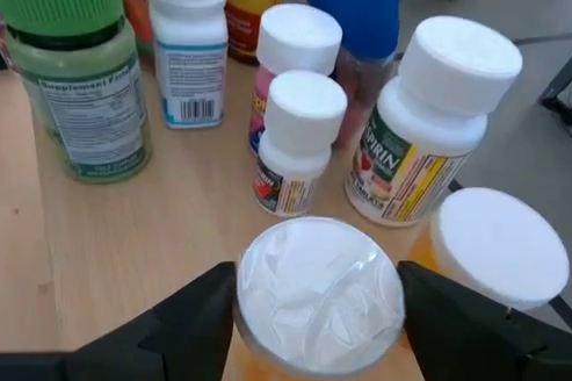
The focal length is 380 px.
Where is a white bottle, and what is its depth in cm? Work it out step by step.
Location: (188, 21)
Edges: (156, 64), (225, 64)
Size in pixels = 225 - 156 = 69 px
Real size ≈ 3.5 cm
Distance = focal length * real size / size in pixels = 380 * 3.5 / 69 = 19.3 cm
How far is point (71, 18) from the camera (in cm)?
12.8
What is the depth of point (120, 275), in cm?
16.5
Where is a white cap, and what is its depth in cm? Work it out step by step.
Location: (461, 63)
Edges: (410, 44), (508, 88)
Size in pixels = sqrt((508 - 410)^2 + (88 - 44)^2) = 107 px
Real size ≈ 4.0 cm
Distance = focal length * real size / size in pixels = 380 * 4.0 / 107 = 14.2 cm
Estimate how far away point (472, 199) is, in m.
0.134
